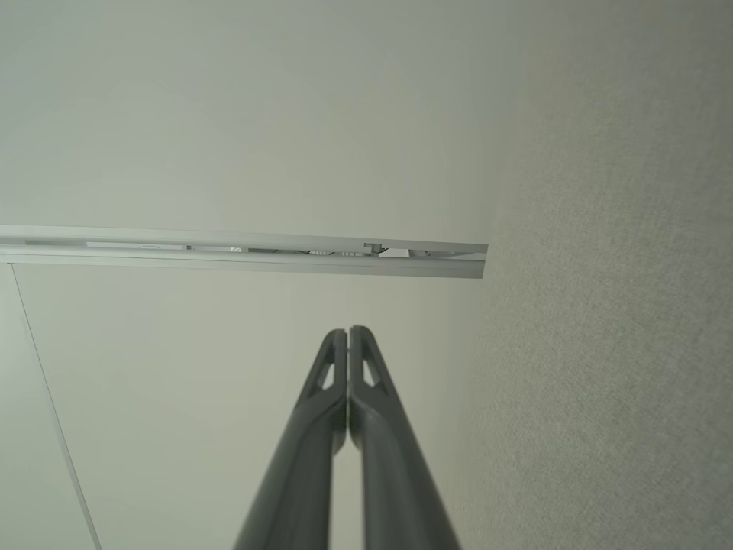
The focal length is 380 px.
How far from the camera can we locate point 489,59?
0.649m

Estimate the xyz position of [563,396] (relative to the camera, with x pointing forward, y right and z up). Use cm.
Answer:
(23.0, 12.0, -7.5)

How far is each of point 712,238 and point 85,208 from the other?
868 mm

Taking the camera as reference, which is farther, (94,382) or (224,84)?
(94,382)

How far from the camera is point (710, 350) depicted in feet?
0.470

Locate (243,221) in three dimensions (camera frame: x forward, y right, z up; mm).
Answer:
(711, -235, 100)

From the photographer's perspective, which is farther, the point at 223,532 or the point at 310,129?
the point at 223,532

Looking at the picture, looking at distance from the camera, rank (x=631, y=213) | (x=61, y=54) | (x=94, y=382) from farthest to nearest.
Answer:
1. (x=94, y=382)
2. (x=61, y=54)
3. (x=631, y=213)

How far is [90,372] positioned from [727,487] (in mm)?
980

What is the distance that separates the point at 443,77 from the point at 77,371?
937 millimetres

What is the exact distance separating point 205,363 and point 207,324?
92mm

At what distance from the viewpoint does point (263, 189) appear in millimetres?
698

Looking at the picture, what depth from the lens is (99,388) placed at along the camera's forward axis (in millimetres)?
777

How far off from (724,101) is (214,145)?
688mm

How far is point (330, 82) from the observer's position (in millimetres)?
655

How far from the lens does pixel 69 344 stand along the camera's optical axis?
749 mm

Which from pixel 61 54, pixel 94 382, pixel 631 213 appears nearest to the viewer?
pixel 631 213

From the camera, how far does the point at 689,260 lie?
0.515ft

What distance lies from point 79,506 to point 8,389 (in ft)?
1.173

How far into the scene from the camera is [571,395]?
0.221 meters

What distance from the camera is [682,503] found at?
145 mm

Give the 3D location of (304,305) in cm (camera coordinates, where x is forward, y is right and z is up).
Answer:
(75.1, -12.7, -6.1)
